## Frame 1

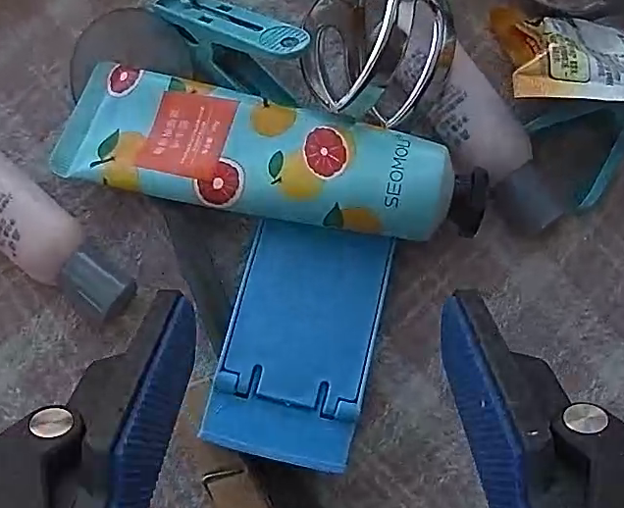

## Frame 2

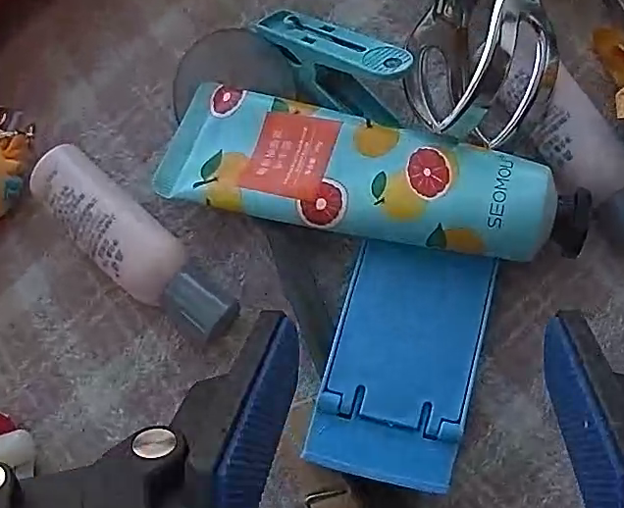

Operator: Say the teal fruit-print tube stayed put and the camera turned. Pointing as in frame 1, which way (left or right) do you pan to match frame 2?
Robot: left
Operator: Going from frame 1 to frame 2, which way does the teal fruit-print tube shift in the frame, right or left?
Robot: right
